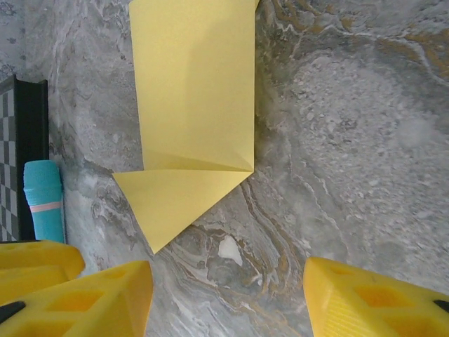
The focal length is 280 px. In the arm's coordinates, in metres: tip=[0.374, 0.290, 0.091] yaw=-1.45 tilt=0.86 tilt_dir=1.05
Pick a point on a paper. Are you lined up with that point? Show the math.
Paper: pixel (193, 45)
Where the gripper would land if lowered straight down: (318, 236)
Error right in the image ~ -0.079 m
Error up in the image ~ 0.124 m
Image right, in the arm's axes = (cos(yaw), sin(yaw)) = (cos(-1.45), sin(-1.45)) = (0.121, -0.993)
Image up, in the arm's axes = (-sin(yaw), cos(yaw)) = (0.993, 0.121)
Move = error right * image right + error up * image up = -0.079 * (0.121, -0.993) + 0.124 * (0.993, 0.121) = (0.114, 0.093) m
Target = tip + move = (0.374, 0.290) + (0.114, 0.093) = (0.488, 0.383) m
Distance to move = sqrt(0.114**2 + 0.093**2) = 0.147 m
Lined up (within 0.02 m)? 0.147 >= 0.02, so no
